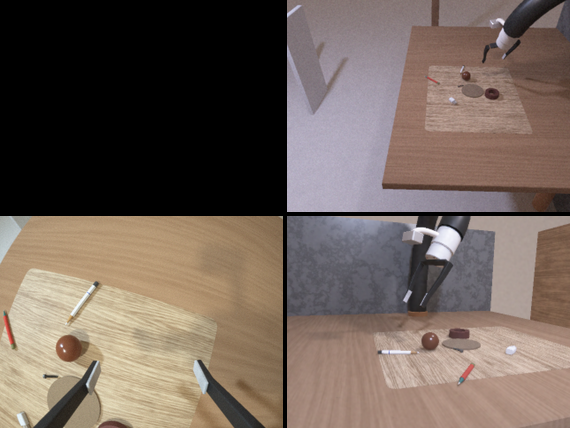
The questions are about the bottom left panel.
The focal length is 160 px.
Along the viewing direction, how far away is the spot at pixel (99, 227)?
0.288 meters
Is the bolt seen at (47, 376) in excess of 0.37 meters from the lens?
no
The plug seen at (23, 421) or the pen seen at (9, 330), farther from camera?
the pen
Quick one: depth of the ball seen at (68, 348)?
0.198 meters
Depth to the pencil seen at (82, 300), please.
0.244 meters
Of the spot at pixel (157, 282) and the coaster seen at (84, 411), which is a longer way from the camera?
the spot at pixel (157, 282)
